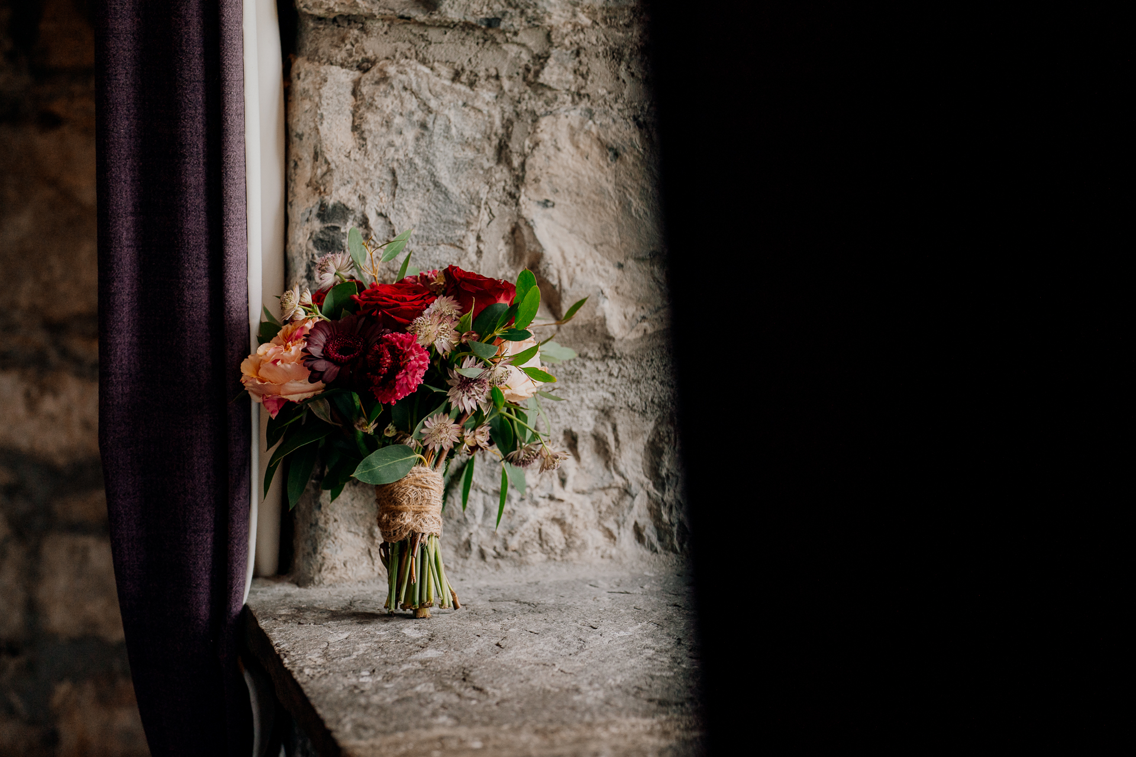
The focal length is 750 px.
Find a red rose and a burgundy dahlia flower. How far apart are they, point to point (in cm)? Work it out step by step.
Red rose: at (394, 303), depth ≈ 70.4 cm
Burgundy dahlia flower: at (340, 348), depth ≈ 69.5 cm
Offset in the image plane ≈ 6.4 cm
Depth offset = 70.4 - 69.5 = 0.9 cm
Total distance = √(offset in the image plane² + depth offset²) = √(6.4² + 0.9²) = 6.5 cm
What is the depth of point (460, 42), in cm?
89.8
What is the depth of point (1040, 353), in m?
0.335
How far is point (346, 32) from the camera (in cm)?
87.1
